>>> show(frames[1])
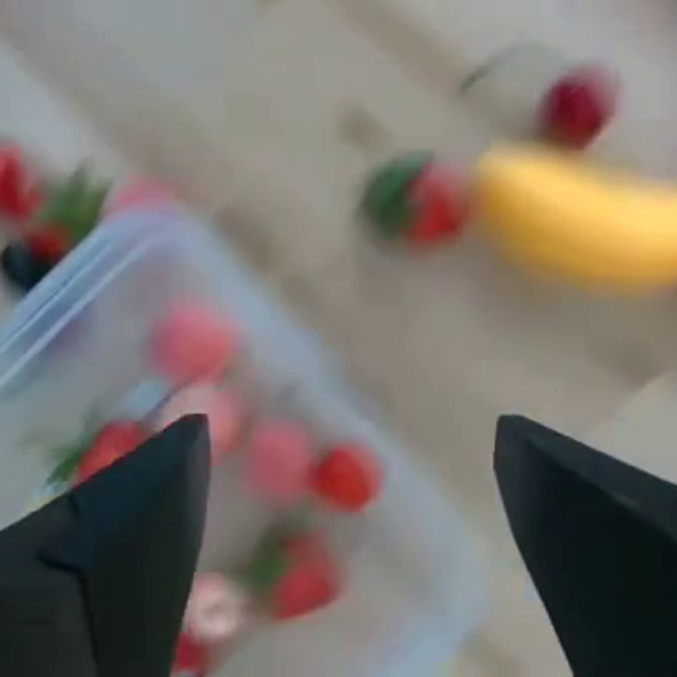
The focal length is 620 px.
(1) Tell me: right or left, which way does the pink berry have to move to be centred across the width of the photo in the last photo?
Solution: Left
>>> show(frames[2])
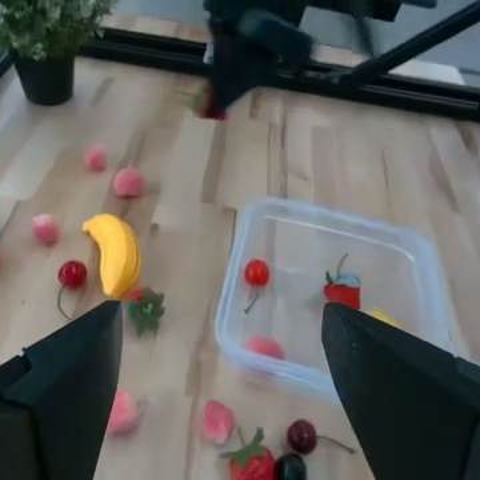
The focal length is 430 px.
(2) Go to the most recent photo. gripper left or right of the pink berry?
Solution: Right
